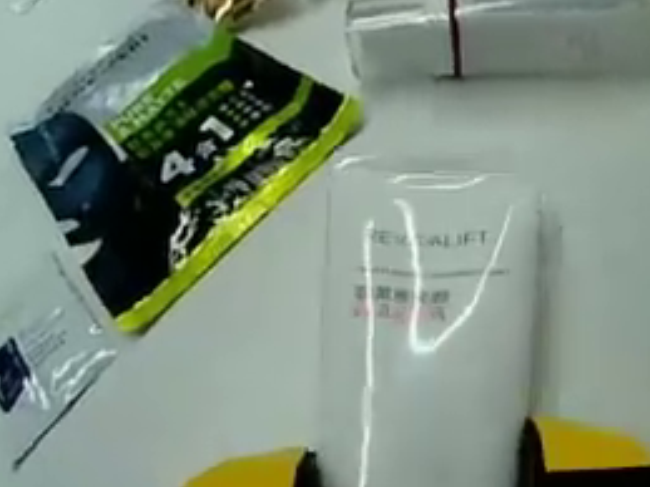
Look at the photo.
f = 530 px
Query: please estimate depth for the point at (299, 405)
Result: It's 15.0 cm away.
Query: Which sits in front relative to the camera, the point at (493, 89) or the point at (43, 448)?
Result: The point at (43, 448) is closer.
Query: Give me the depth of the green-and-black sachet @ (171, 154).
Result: Maybe 20.8 cm.
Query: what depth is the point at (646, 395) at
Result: Roughly 12.4 cm from the viewpoint.
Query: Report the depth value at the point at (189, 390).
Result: Maybe 16.0 cm.
